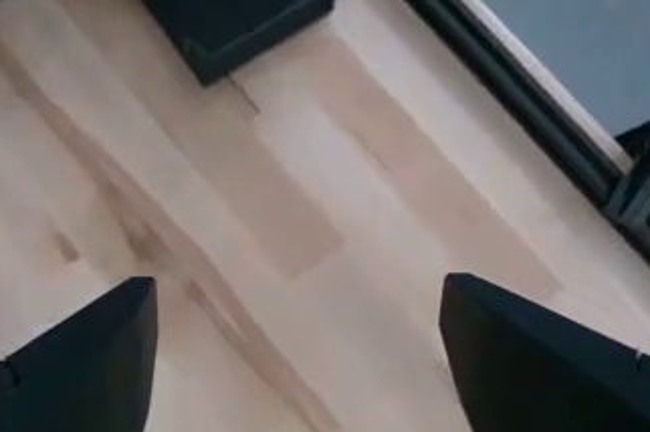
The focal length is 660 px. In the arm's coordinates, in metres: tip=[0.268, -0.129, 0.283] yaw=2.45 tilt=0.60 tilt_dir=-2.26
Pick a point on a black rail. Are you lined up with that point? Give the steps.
Black rail: at (519, 79)
Spot straight below the gripper: (272, 349)
Gap right in the image ~ 0.157 m
Gap up in the image ~ 0.168 m
Image right, in the arm's axes = (cos(yaw), sin(yaw)) = (cos(2.45), sin(2.45)) = (-0.770, 0.638)
Image up, in the arm's axes = (-sin(yaw), cos(yaw)) = (-0.638, -0.770)
Move = gap right * image right + gap up * image up = 0.157 * (-0.770, 0.638) + 0.168 * (-0.638, -0.770) = (-0.228, -0.029) m
New position = tip + move = (0.268, -0.129) + (-0.228, -0.029) = (0.040, -0.158) m
Distance to move = sqrt((-0.228)**2 + (-0.029)**2) = 0.230 m
Lined up (within 0.02 m)? 0.230 >= 0.02, so no
